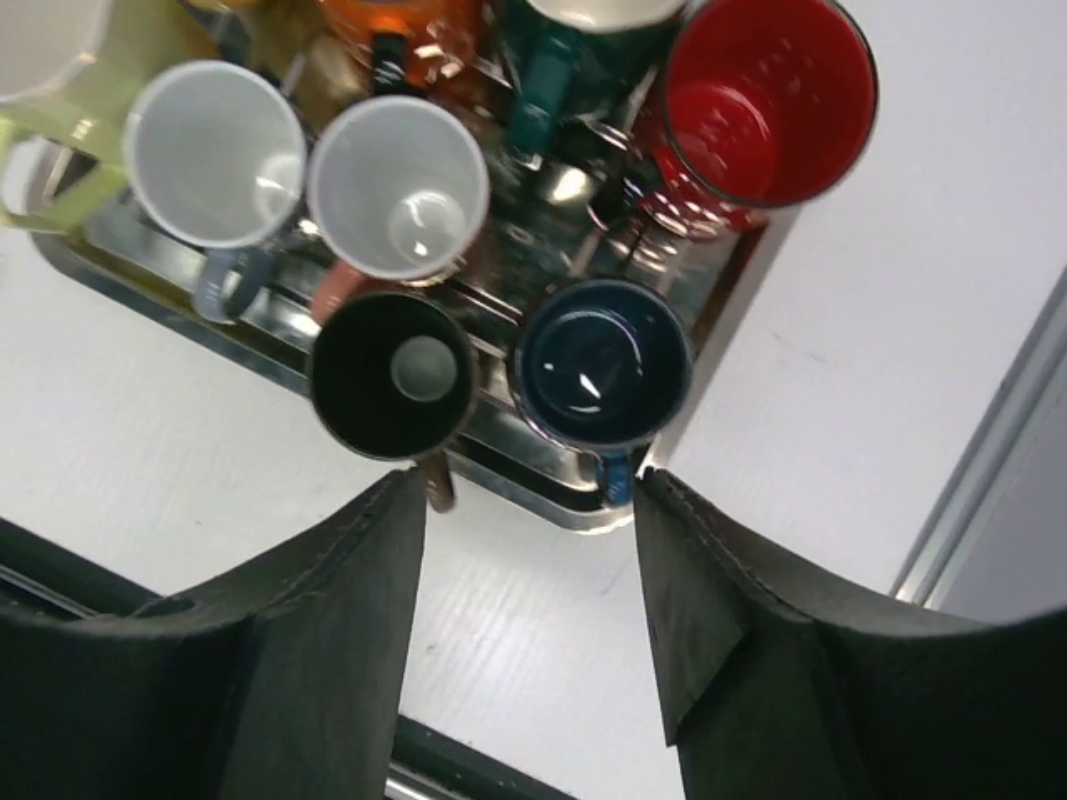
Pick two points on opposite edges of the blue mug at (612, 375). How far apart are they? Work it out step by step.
Physical size ~ 7.6 cm
Edges: (549, 439), (674, 314)
Apparent size = sqrt((674 - 549)**2 + (439 - 314)**2) = 177 px
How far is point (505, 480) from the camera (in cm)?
33.7
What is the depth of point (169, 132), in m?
0.26
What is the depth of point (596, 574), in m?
0.34
